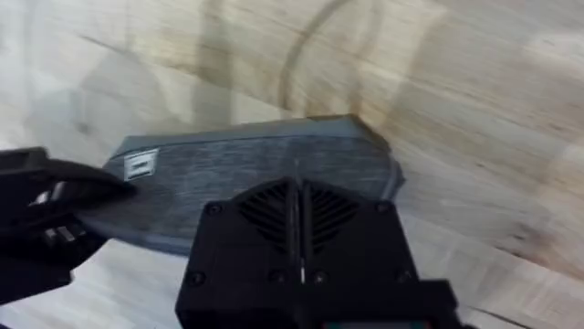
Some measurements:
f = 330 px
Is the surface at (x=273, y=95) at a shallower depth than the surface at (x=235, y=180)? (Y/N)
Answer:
N
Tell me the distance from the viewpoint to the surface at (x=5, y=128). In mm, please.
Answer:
337
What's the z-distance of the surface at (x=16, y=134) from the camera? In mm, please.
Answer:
336
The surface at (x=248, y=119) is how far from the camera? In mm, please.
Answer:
266
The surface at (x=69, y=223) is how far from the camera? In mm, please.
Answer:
218
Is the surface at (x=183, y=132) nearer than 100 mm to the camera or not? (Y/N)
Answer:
N
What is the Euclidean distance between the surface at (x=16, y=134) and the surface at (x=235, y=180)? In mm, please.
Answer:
273
